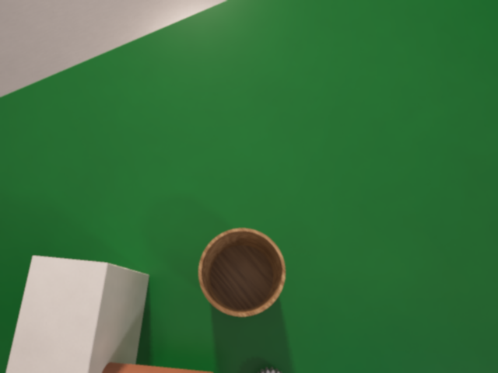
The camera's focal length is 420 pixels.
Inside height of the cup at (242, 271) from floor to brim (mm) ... 73
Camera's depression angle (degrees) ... 75
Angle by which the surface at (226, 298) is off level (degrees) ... 0
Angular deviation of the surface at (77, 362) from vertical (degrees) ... 90
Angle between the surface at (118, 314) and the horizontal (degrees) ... 90
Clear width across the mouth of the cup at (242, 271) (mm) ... 56
